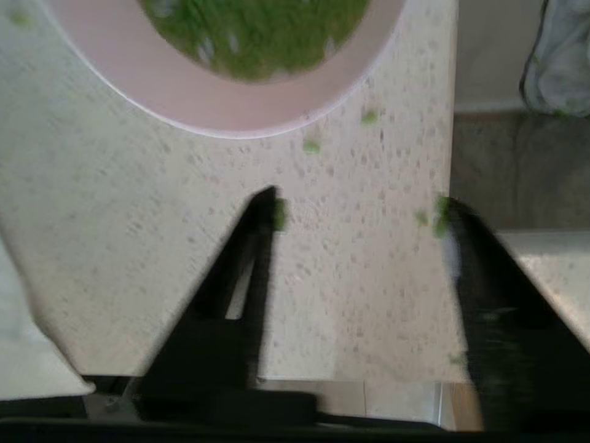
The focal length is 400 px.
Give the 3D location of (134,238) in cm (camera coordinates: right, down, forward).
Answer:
(-10.0, 1.1, 25.8)

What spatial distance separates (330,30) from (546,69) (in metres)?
0.256

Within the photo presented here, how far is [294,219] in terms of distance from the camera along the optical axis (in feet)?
0.736

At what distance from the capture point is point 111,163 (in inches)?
9.31

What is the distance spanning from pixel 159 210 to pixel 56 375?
7.17 inches

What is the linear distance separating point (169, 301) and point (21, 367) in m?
0.151

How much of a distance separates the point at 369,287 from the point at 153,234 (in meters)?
0.137

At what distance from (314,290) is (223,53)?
0.452 ft

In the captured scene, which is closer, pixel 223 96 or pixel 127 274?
pixel 223 96

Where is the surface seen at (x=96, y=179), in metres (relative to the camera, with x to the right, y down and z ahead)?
(-0.117, -0.025, 0.243)

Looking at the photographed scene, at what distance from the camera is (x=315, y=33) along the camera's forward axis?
17.0 cm

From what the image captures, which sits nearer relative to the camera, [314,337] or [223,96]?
[223,96]

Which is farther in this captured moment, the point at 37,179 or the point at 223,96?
the point at 37,179

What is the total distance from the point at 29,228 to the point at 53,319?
0.076 meters

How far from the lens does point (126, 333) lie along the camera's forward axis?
0.973ft

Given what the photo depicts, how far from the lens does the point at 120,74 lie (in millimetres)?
164

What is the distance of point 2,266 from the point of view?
10.94 inches

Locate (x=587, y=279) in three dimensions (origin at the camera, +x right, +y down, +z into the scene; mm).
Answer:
(164, 32, 209)

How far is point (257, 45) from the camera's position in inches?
7.02

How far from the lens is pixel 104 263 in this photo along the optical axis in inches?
10.63

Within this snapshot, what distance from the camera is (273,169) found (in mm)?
218
